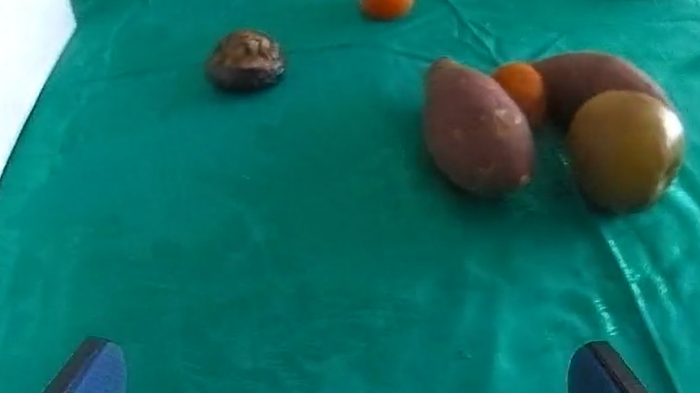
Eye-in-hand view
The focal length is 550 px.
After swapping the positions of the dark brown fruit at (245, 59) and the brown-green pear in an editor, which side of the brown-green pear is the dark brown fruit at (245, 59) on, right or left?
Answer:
right
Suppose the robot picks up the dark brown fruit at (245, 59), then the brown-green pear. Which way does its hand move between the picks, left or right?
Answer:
right
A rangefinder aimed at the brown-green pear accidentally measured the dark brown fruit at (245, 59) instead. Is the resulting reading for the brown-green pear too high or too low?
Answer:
too high
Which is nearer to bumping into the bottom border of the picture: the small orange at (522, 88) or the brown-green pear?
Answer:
the brown-green pear
